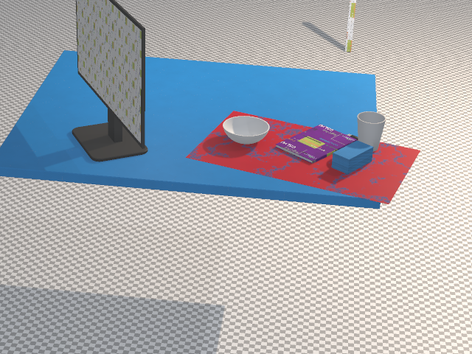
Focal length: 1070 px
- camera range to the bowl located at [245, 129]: 3.2 meters.
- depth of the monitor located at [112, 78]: 3.0 meters.
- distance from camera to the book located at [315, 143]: 3.1 meters.
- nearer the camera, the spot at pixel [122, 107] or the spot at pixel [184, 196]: The spot at pixel [122, 107].
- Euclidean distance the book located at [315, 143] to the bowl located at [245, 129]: 0.2 meters.
